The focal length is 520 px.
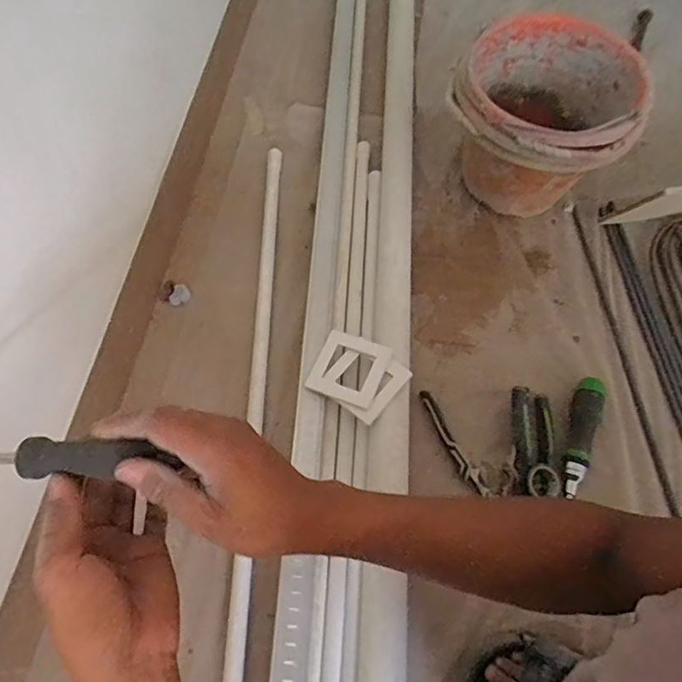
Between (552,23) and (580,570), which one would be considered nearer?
(580,570)

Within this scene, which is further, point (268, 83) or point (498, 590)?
point (268, 83)

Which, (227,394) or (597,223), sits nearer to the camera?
(227,394)

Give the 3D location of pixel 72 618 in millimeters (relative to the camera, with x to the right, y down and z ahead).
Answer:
(-144, 149, 280)

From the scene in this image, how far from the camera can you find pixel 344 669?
544mm

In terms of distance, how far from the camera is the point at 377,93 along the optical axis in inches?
35.94

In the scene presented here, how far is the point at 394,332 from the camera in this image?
0.704 meters

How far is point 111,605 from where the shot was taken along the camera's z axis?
29.4 centimetres

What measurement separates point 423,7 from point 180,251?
700 mm

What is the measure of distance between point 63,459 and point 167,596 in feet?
0.366

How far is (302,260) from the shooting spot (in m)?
0.772

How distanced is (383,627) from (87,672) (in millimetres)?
331

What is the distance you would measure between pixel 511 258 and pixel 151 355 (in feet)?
1.784

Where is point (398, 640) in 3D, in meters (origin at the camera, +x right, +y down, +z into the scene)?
(0.058, 0.301, 0.521)

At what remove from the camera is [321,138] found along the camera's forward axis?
2.857ft

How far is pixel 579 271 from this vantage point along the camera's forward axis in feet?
2.537

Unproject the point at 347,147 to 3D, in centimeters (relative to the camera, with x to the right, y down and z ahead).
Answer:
(1.0, -32.2, 86.6)

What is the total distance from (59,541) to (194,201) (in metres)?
0.623

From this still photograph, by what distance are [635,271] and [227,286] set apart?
0.608m

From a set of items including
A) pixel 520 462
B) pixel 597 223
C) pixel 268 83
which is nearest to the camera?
pixel 520 462

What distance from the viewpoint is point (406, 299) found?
732 mm

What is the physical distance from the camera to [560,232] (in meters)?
0.815

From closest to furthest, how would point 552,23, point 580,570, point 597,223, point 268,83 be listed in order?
point 580,570
point 552,23
point 597,223
point 268,83
